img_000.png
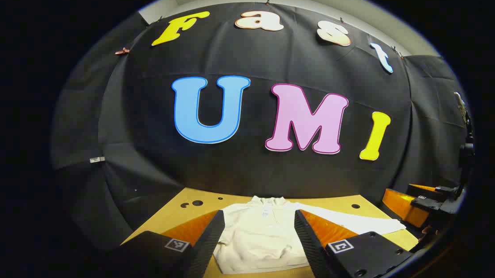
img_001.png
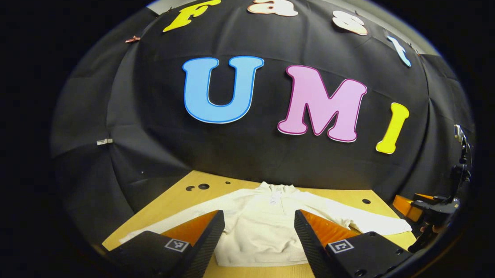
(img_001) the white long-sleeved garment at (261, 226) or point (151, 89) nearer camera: white long-sleeved garment at (261, 226)
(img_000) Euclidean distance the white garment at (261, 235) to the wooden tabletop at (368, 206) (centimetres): 61.8
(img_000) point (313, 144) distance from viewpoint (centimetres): 54.4
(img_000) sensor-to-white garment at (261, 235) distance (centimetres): 38.4
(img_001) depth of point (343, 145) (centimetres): 49.2
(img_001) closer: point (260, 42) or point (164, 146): point (260, 42)
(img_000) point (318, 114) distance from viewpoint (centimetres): 51.8
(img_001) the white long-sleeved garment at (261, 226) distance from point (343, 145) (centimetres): 47.8
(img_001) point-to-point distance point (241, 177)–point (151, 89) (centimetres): 70.9
